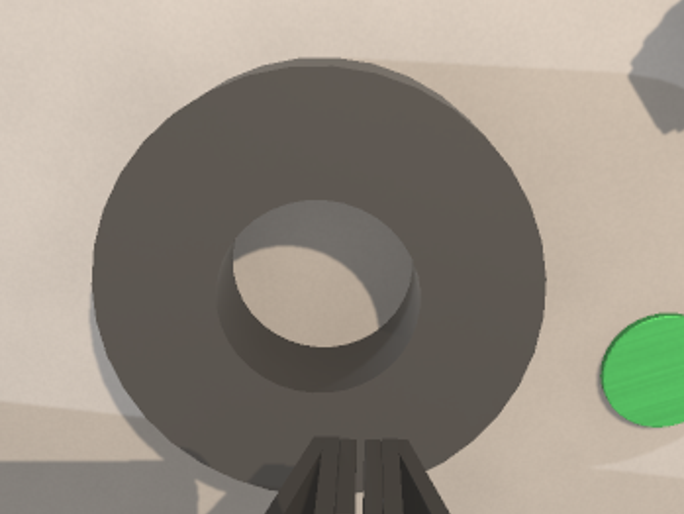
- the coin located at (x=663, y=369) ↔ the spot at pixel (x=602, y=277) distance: 2 centimeters.
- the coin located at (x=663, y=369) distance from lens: 15 centimeters.
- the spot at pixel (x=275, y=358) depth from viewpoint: 14 centimeters.
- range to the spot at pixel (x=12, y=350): 15 centimeters.
